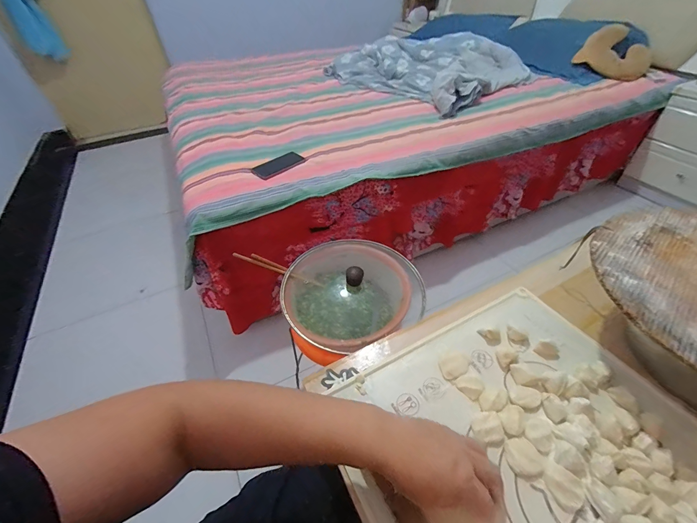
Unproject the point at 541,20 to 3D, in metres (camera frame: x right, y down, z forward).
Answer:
(1.188, -1.481, 1.917)

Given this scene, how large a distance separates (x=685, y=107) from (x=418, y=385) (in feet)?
6.251

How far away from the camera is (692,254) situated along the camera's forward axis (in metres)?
0.415

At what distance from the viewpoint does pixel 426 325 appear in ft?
1.644

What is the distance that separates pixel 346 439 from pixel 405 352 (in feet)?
0.668

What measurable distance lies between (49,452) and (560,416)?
0.498 meters

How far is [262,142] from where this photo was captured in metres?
1.094

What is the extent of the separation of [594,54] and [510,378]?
5.953 feet

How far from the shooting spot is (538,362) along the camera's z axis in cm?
44.7

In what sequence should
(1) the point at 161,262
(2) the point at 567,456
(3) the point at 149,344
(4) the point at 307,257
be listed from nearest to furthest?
1. (2) the point at 567,456
2. (4) the point at 307,257
3. (3) the point at 149,344
4. (1) the point at 161,262

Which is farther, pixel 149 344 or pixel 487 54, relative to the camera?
pixel 487 54

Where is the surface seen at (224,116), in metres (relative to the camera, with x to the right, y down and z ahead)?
(-0.502, -0.588, 1.264)

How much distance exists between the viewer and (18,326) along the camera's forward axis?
1293 millimetres

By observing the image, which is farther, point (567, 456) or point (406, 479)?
point (567, 456)

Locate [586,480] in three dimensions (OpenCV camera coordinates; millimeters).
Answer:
(259, 238, 340)

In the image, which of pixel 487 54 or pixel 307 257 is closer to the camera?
pixel 307 257

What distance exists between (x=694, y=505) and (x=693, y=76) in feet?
6.687

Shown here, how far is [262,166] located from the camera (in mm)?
975

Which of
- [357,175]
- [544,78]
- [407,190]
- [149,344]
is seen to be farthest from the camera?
[544,78]

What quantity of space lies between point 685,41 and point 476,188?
1.363 m

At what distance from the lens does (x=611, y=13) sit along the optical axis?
173.9 centimetres

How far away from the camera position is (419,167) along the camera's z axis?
3.418 feet

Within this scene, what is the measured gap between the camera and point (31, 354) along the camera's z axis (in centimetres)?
112.3
